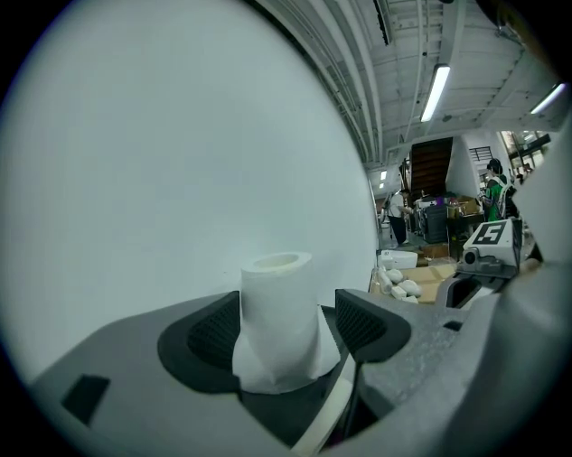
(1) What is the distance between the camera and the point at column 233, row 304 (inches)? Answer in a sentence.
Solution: The point at column 233, row 304 is at a depth of 2.9 in.
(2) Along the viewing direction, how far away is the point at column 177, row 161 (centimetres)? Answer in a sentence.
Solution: In camera coordinates, the point at column 177, row 161 has a depth of 9.5 cm.
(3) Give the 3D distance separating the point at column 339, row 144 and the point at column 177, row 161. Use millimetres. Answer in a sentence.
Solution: The straight-line distance between the point at column 339, row 144 and the point at column 177, row 161 is 913 mm.
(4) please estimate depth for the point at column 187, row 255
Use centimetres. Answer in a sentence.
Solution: Relative to the camera, the point at column 187, row 255 sits at a depth of 9.8 cm.
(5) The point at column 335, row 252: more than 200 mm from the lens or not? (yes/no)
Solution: yes
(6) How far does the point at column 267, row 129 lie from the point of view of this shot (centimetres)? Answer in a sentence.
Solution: From the viewpoint of this photo, the point at column 267, row 129 is 20.3 cm away.
